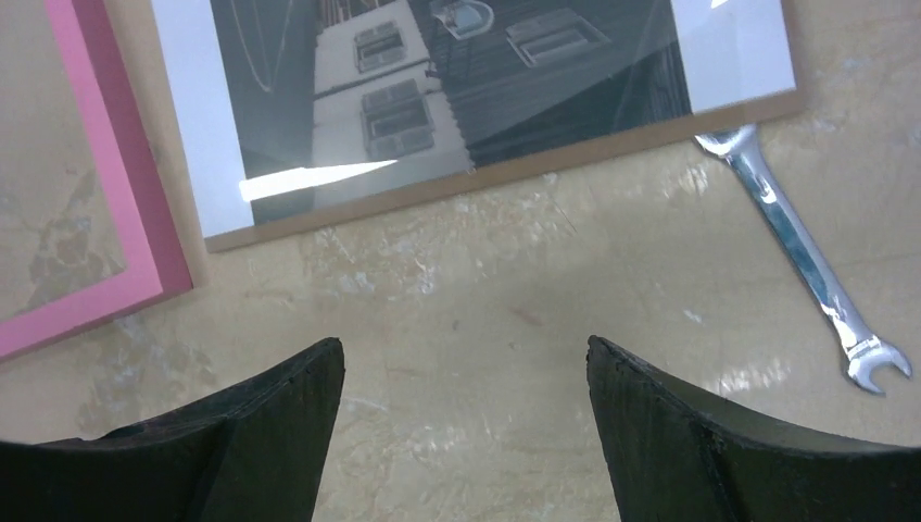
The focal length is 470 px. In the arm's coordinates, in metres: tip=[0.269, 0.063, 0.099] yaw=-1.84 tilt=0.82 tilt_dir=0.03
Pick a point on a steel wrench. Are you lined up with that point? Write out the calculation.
Steel wrench: pixel (733, 146)
Going straight down, the gripper lands at: (517, 316)
Offset right in the picture ≈ 0.092 m
Offset up in the picture ≈ 0.075 m
Picture right, in the arm's axes = (cos(yaw), sin(yaw)) = (cos(-1.84), sin(-1.84)) = (-0.266, -0.964)
Picture up, in the arm's axes = (-sin(yaw), cos(yaw)) = (0.964, -0.266)
Move = offset right · picture right + offset up · picture up = 0.092 · (-0.266, -0.964) + 0.075 · (0.964, -0.266) = (0.048, -0.109) m
Goal = tip + move = (0.269, 0.063) + (0.048, -0.109) = (0.317, -0.046) m
Length of the move = √(0.048² + (-0.109)²) = 0.119 m
Lined up (within 0.02 m)? 0.119 ≥ 0.02, so no
